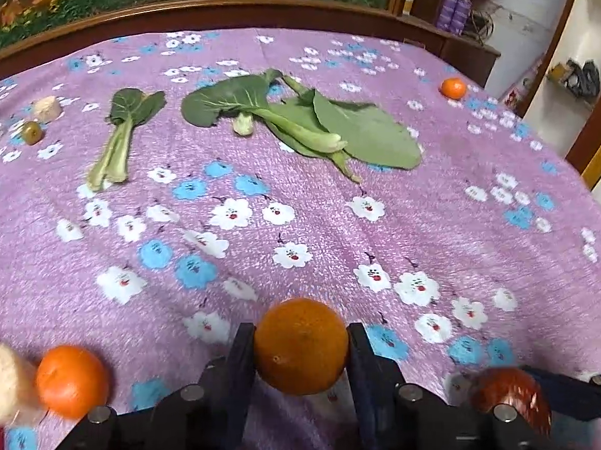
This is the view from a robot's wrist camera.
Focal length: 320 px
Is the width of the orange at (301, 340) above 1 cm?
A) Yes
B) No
A
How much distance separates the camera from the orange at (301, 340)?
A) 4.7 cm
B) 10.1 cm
B
